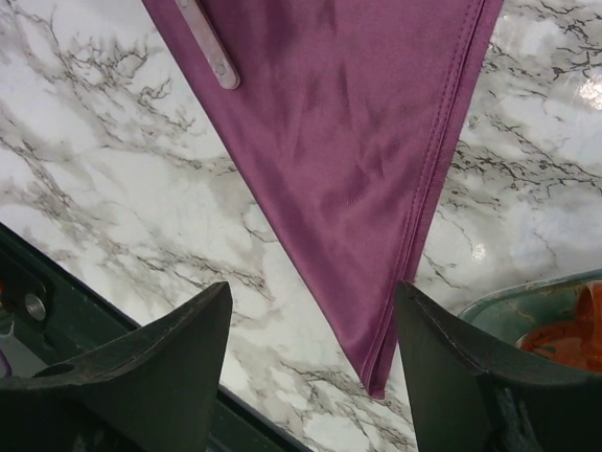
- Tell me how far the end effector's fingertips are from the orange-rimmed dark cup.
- ~11.6 cm
